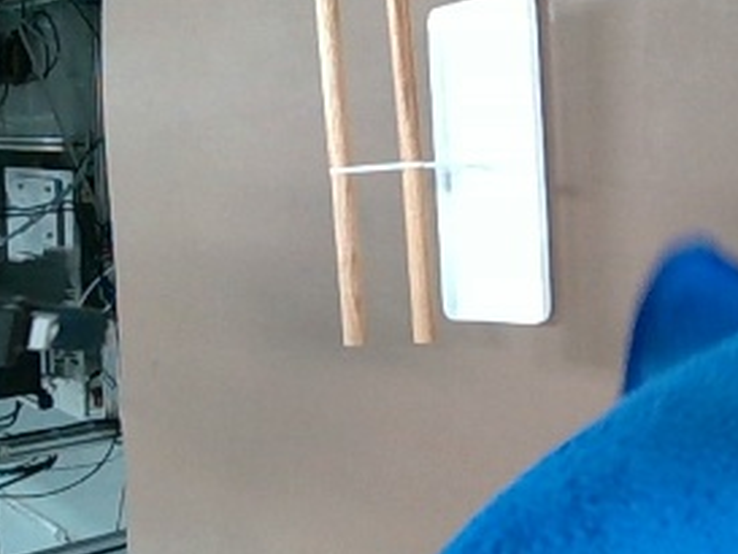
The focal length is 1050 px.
Point (296, 77) appears at a camera distance of 96.4 cm.
The range from the camera to point (117, 104) is 124.1 cm.
From where the picture was taken, point (587, 282) is about 71.7 cm away.
